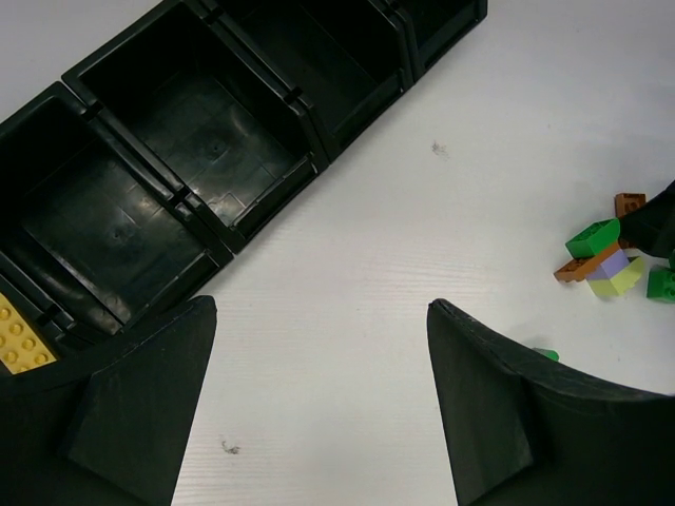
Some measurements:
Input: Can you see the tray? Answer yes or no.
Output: yes
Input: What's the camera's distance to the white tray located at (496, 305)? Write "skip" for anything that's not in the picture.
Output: skip
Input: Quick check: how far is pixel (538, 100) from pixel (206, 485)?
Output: 52.2 centimetres
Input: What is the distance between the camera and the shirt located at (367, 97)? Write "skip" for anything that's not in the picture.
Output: skip
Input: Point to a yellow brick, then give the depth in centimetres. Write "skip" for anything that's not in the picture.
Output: (19, 337), 33.4 centimetres
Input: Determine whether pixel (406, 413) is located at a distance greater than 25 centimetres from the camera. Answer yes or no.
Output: yes
